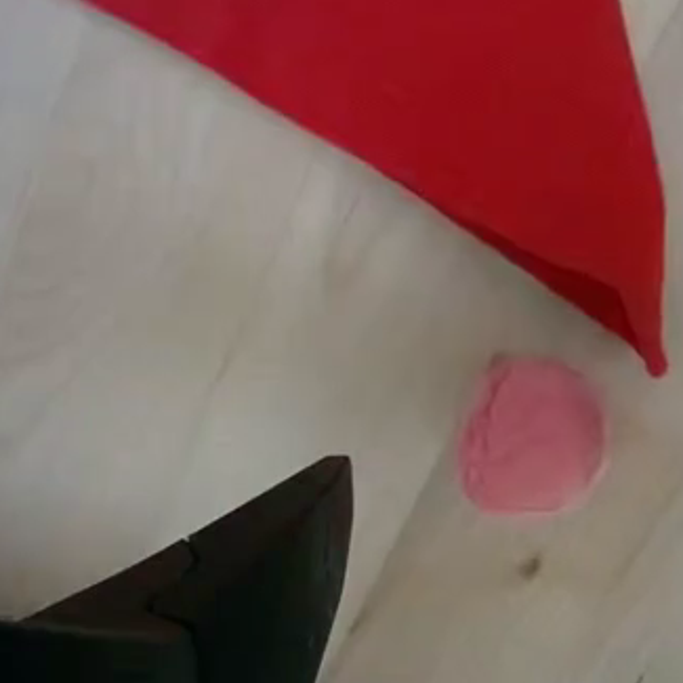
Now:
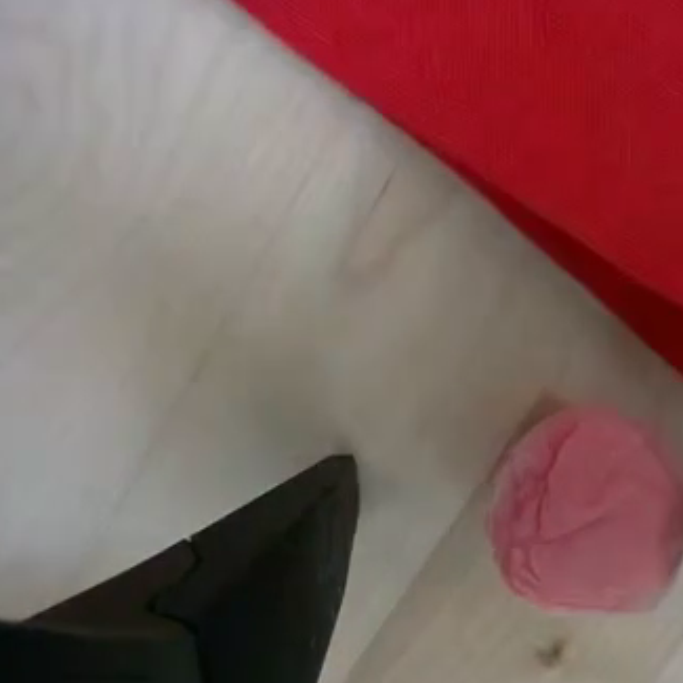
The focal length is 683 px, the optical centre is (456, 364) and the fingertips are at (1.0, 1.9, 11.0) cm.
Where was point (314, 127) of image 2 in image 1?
[296, 167]
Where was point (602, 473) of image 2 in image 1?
[536, 407]
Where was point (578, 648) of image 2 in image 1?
[551, 563]
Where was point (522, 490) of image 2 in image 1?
[473, 424]
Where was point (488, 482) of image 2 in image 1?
[458, 427]
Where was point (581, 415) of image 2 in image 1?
[513, 362]
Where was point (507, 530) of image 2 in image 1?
[466, 456]
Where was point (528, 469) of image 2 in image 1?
[476, 408]
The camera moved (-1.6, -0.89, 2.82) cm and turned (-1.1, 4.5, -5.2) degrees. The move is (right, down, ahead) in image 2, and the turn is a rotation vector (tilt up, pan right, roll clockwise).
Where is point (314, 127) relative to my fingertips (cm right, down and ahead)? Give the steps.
Same point in image 1: (296, 167)
Lens distortion: small
With the camera's turn undone = (296, 167) rotated by (1.1, -4.5, 5.2) degrees = (257, 132)
Shift in x = 257 - 314 = -57 px
Pixels from centre = 257 - 456 = -199 px
Depth = (focal length × move right - pixels from centre × move ahead) / shift = (683 × (-1.6) - (-199) × 2.82) / (-57) = (-1092.8 - (-561.18)) / (-57) = -531.62 / (-57) = 9.3 cm
Right of the camera = (x - centre x) × depth / focal length = (314 - 456) × 9.3 / 683 = -1.9 cm
Down from the camera = (y - centre y) × depth / focal length = (127 - 364) × 9.3 / 683 = -3.2 cm
From the fingertips = (right, down, depth) - fingertips = (-1.9, -3.2, 9.3) - (1.0, 1.9, 11.0) = (-2.9, -5.1, -1.7) cm
Between the fingers? no
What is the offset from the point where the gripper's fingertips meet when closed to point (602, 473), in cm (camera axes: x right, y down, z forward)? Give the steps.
Same point in image 1: (536, 407)
Lens distortion: small
With the camera's turn undone = (536, 407) rotated by (1.1, -4.5, 5.2) degrees = (478, 398)
Shift in x = 478 - 602 = -124 px
Pixels from centre = 478 - 456 = 22 px
Depth = (focal length × move right - pixels from centre × move ahead) / shift = (683 × (-1.6) - 22 × 2.82) / (-124) = (-1092.8 - 62.04) / (-124) = -1154.84 / (-124) = 9.3 cm
Right of the camera = (x - centre x) × depth / focal length = (602 - 456) × 9.3 / 683 = 2.0 cm
Down from the camera = (y - centre y) × depth / focal length = (473 - 364) × 9.3 / 683 = 1.5 cm
From the fingertips = (right, down, depth) - fingertips = (2.0, 1.5, 9.3) - (1.0, 1.9, 11.0) = (1.0, -0.4, -1.7) cm
Between the fingers? yes
